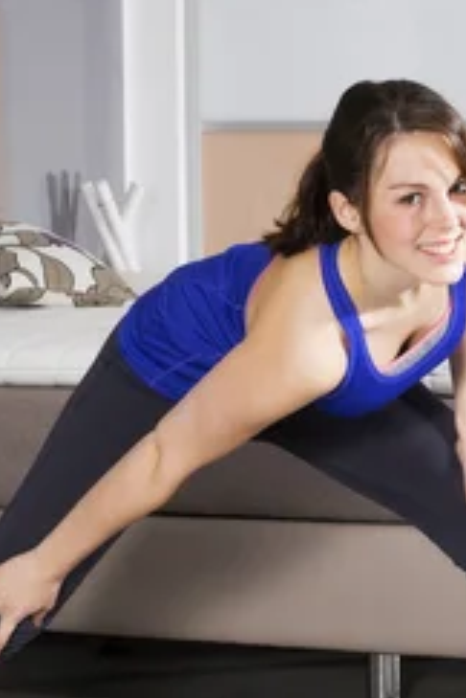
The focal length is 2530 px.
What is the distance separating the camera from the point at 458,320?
2852mm

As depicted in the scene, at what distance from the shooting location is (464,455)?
9.46 feet

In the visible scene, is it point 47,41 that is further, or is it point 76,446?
point 47,41

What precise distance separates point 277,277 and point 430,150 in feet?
0.74

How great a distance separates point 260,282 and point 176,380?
6.6 inches

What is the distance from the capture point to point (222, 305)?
9.33 ft

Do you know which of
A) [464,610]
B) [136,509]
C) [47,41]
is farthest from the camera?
[47,41]

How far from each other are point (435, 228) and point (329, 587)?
3.77ft

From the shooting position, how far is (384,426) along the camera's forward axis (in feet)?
9.55

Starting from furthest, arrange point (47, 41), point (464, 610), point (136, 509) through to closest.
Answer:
1. point (47, 41)
2. point (464, 610)
3. point (136, 509)

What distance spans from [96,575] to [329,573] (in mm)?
368

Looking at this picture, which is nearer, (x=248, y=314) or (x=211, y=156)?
(x=248, y=314)

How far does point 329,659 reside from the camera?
13.8 ft

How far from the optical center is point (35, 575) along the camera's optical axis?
9.14ft

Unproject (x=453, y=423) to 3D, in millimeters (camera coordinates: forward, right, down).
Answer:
(2946, 256, 87)

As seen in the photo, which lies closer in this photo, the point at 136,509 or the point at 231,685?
the point at 136,509

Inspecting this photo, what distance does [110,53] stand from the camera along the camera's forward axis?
6.66 meters

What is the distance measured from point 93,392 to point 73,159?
11.9 ft

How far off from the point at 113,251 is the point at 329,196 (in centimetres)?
373

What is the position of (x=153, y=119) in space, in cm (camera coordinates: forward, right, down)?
(673, -21, -61)

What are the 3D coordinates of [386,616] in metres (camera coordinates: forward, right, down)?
(3.64, 0.22, 0.39)

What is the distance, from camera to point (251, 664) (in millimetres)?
4192

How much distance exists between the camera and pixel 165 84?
264 inches
